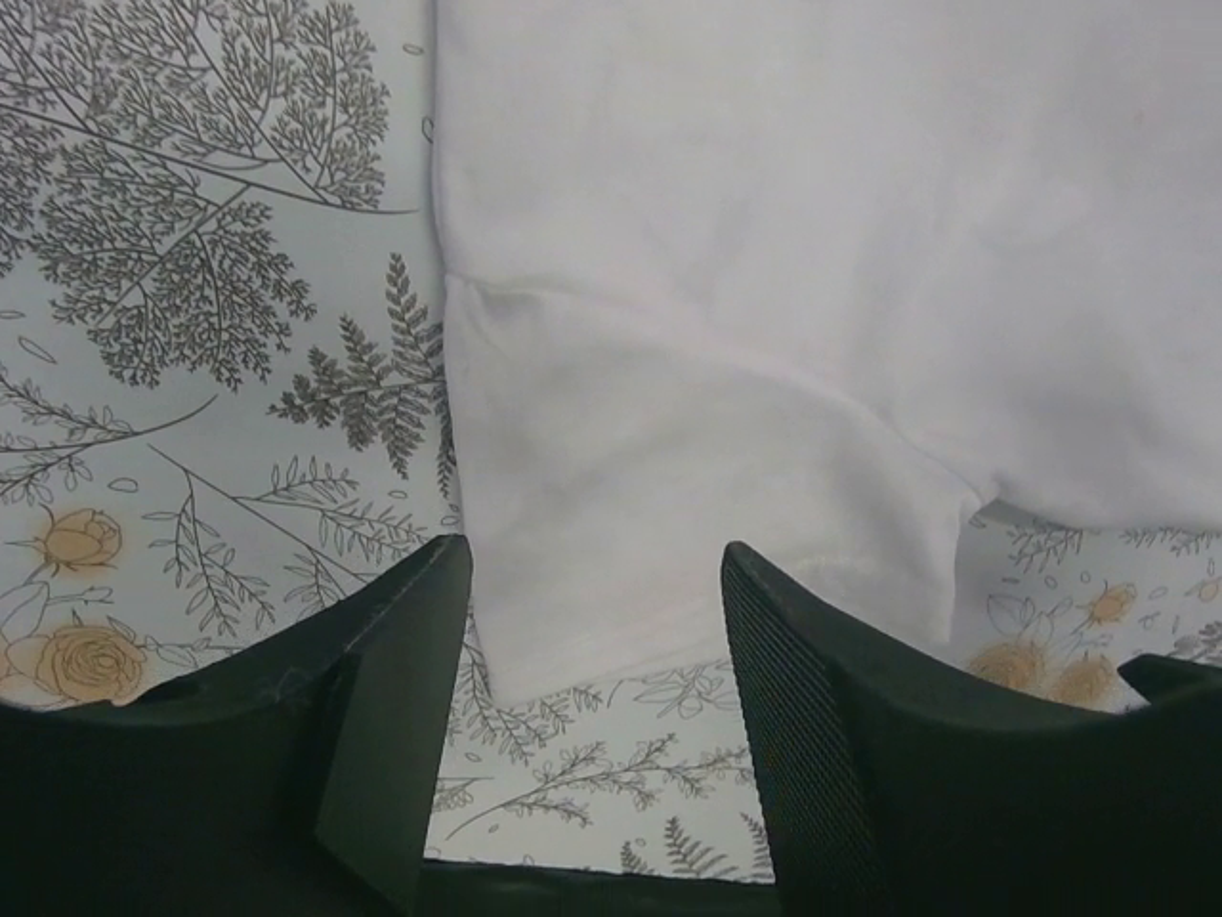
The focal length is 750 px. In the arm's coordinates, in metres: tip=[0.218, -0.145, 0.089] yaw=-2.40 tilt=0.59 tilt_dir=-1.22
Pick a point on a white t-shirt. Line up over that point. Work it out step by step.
White t-shirt: at (821, 251)
Where the gripper would land: (529, 445)
Gap right in the picture ≈ 0.086 m
Gap up in the picture ≈ 0.054 m
Picture right, in the arm's axes = (cos(yaw), sin(yaw)) = (cos(-2.40), sin(-2.40)) = (-0.737, -0.675)
Picture up, in the arm's axes = (-sin(yaw), cos(yaw)) = (0.675, -0.737)
Move = gap right × picture right + gap up × picture up = 0.086 × (-0.737, -0.675) + 0.054 × (0.675, -0.737) = (-0.027, -0.098) m
Target = tip + move = (0.218, -0.145) + (-0.027, -0.098) = (0.191, -0.243) m
Distance to move = √((-0.027)² + (-0.098)²) = 0.102 m
Lined up before moving (within 0.02 m)? 0.102 ≥ 0.02, so no
